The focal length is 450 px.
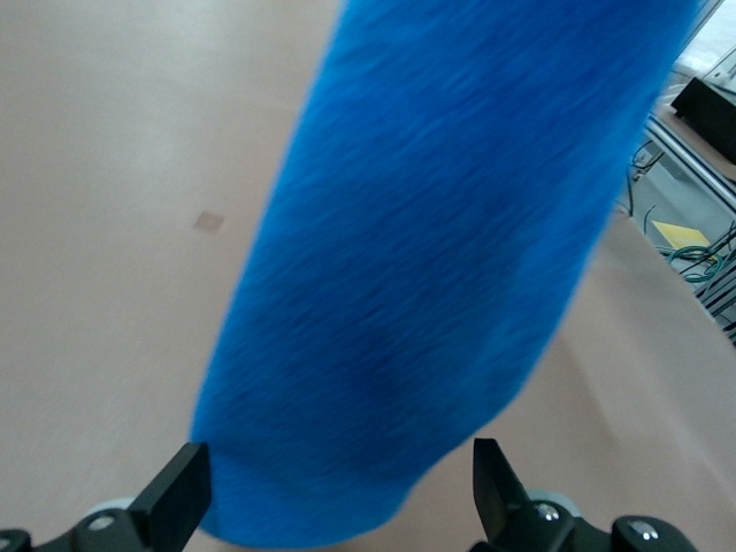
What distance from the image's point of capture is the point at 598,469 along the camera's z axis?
1.376ft

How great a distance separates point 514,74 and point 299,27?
0.980 metres

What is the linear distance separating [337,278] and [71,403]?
0.918 ft

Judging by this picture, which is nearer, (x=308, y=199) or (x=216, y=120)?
(x=308, y=199)

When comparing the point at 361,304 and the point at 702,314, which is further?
the point at 702,314

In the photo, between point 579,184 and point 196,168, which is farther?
point 196,168

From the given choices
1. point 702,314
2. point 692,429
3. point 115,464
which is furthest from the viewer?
point 702,314

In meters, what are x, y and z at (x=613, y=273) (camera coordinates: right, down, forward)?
(0.372, -0.012, 0.682)

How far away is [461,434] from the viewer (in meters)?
0.153

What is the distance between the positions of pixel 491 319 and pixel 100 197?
1.441 ft

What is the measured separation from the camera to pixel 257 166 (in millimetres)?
555

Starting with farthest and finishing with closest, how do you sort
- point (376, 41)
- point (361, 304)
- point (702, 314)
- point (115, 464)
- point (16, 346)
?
point (702, 314), point (16, 346), point (115, 464), point (361, 304), point (376, 41)

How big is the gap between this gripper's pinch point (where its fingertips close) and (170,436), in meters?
0.202

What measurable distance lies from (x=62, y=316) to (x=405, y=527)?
1.000 ft

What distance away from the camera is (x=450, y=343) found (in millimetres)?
134

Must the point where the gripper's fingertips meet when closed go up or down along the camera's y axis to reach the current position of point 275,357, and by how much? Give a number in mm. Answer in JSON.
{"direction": "up", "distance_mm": 39}

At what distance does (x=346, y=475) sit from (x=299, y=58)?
32.43 inches

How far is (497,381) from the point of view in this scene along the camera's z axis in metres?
0.144

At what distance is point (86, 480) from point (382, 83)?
30.4 cm

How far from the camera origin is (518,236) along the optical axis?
0.389ft

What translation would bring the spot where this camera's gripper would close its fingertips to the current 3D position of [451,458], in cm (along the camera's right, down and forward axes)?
(7.7, 8.7, 21.0)

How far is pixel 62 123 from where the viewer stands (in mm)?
487

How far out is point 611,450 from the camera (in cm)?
44.1

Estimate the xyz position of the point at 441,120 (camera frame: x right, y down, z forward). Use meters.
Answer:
(0.017, -0.038, 0.106)

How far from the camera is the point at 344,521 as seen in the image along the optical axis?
17.8 centimetres

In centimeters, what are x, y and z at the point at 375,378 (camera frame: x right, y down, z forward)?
(0.1, 3.1, 14.1)

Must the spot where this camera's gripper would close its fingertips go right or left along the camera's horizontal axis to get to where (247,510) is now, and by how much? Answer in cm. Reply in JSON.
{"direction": "left", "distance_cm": 3.8}
